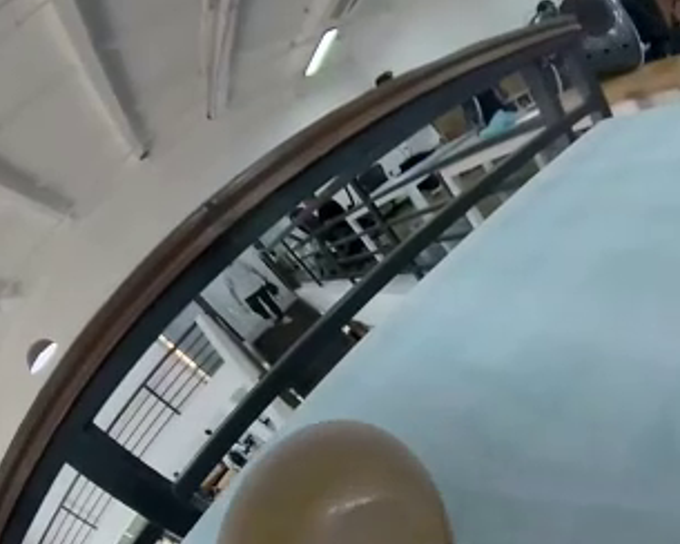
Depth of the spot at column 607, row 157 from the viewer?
19.5 inches
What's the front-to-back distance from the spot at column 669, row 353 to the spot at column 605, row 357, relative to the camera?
1.5 inches
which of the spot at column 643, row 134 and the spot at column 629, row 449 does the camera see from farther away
The spot at column 643, row 134
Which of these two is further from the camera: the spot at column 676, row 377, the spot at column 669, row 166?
The spot at column 669, row 166
